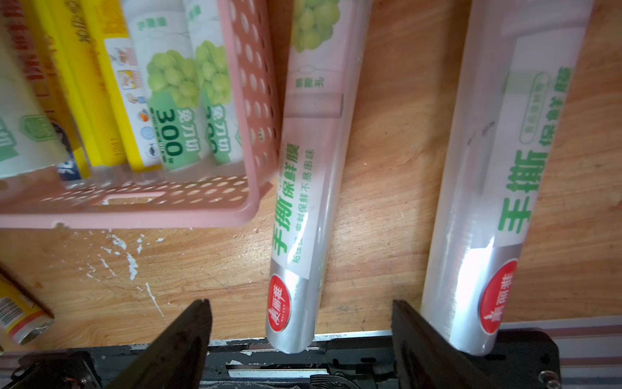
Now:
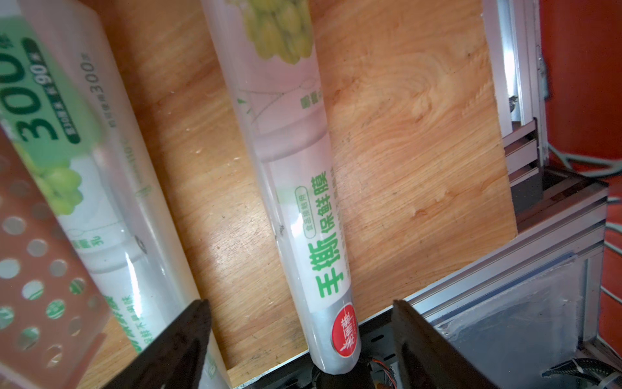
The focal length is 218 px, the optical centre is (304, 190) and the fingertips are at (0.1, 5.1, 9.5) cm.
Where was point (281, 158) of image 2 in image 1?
[537, 34]
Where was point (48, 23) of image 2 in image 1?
out of view
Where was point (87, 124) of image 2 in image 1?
out of view
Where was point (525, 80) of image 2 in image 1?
out of view
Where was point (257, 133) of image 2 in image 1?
[521, 4]
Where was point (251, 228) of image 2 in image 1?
[406, 155]
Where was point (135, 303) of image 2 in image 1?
[313, 161]
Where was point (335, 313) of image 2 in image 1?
[502, 261]
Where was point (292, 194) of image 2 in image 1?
[528, 81]
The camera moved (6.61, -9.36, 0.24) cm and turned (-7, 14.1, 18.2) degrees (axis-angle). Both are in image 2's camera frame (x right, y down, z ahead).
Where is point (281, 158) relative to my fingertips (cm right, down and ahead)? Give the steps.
Match in image 1: (537, 34)
Lens distortion: small
Corrected for the turn = (537, 34) rotated by (7, -14.1, -18.2) degrees = (408, -31)
Disparity in y = -31 - 158 = -189 px
Pixels from centre = -31 - 190 = -221 px
Depth = (focal length * move down - pixels from centre * move ahead) / disparity = (218 * (-9.36) - (-221) * 0.24) / (-189) = (-2040.48 - (-53.04)) / (-189) = -1987.44 / (-189) = 10.5 cm
Right of the camera = (x - centre x) * depth / focal length = (281 - 304) * 10.5 / 218 = -1.1 cm
Down from the camera = (y - centre y) * depth / focal length = (158 - 190) * 10.5 / 218 = -1.5 cm
Offset = (right, down, depth) - fingertips = (-1.1, -1.5, 10.5) - (0.1, 5.1, 9.5) = (-1.2, -6.6, 1.0) cm
Is that point where the fingertips would close? no
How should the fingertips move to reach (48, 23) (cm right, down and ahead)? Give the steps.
Match in image 1: out of view, so can't triangulate
Depth: about 8.7 cm
Right of the camera: about -10.3 cm
Down from the camera: about -6.2 cm
Offset = (right, down, depth) - fingertips = (-10.3, -6.2, 8.7) - (0.1, 5.1, 9.5) = (-10.4, -11.3, -0.8) cm
Is that point where the fingertips would close? no
